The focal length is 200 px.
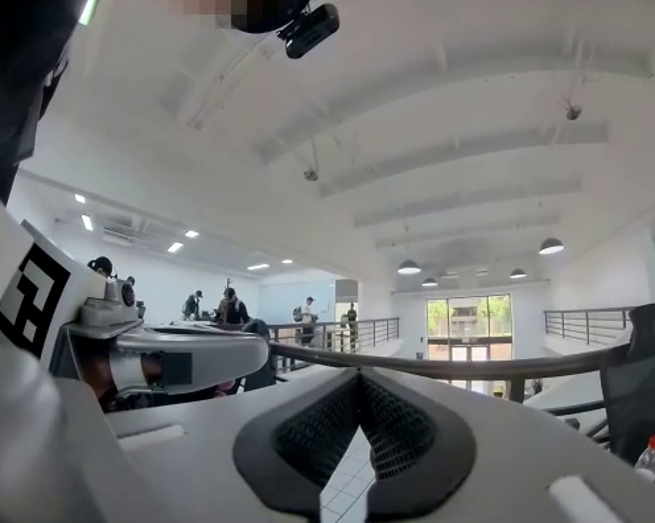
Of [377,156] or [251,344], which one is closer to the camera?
[251,344]

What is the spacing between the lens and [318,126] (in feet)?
7.77

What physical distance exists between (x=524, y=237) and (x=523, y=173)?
2.12 m

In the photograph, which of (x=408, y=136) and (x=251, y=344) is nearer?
(x=251, y=344)

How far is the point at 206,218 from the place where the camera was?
8.270 ft

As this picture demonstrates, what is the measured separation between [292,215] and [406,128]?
233.8 cm

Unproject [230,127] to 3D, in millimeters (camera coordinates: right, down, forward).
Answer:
(-1318, -1740, 2285)

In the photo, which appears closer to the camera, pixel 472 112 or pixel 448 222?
pixel 472 112

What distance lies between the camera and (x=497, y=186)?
285.2cm

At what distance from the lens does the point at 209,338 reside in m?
0.11

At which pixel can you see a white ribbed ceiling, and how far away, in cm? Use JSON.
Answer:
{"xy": [466, 98], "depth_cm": 165.3}

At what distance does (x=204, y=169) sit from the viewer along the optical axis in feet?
8.06

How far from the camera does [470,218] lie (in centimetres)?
373.5

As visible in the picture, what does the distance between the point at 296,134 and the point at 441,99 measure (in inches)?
75.53

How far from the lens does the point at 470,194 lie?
10.720 feet

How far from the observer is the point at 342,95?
6.426ft

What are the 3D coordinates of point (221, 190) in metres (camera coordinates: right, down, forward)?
(-1.523, -0.993, 2.665)

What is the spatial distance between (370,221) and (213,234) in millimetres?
3201
